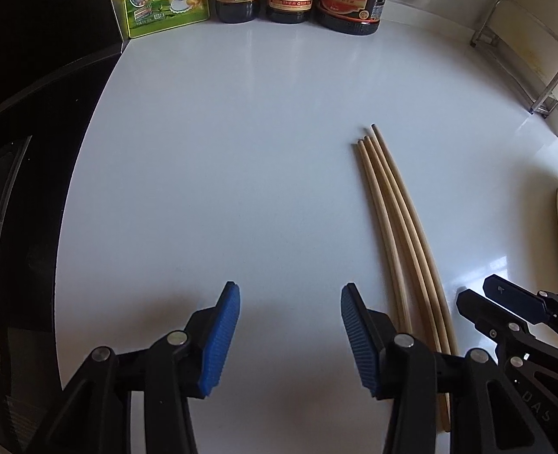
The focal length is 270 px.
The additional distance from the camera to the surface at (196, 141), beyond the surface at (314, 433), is 7.7 cm.
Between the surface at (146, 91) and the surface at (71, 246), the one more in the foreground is the surface at (71, 246).
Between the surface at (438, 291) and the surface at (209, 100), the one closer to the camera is the surface at (438, 291).
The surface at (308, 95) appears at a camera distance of 22.6 cm.
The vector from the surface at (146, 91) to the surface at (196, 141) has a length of 10.4 cm.
